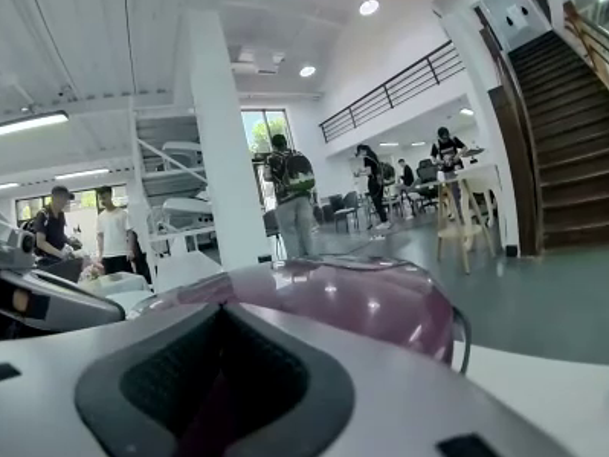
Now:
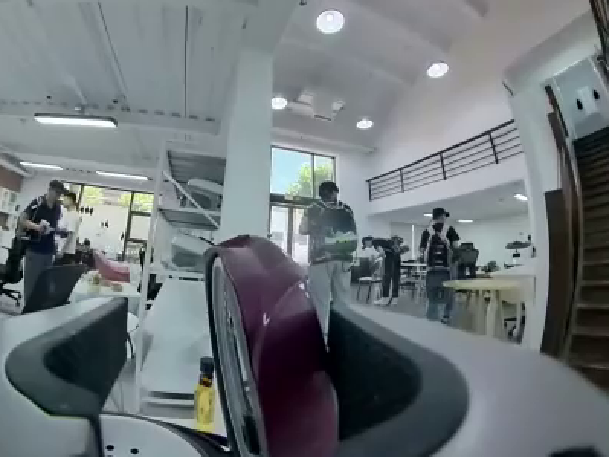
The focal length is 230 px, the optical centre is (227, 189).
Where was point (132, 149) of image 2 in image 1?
[85, 143]
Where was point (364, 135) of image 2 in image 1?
[308, 82]
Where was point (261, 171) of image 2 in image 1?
[234, 119]
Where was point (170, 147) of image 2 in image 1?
[137, 116]
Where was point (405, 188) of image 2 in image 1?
[356, 124]
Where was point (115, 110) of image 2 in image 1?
[62, 104]
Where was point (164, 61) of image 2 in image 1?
[106, 39]
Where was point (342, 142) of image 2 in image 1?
[289, 93]
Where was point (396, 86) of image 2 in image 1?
[330, 29]
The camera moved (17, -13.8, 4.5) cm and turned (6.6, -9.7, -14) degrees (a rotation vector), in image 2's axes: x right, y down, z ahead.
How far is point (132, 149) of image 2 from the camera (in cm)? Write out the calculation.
In image 1: (85, 143)
Lens distortion: too large to triangulate
Depth ≈ 451.9 cm
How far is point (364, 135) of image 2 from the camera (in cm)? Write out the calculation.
In image 1: (308, 82)
Lens distortion: too large to triangulate
Depth ≈ 729.4 cm
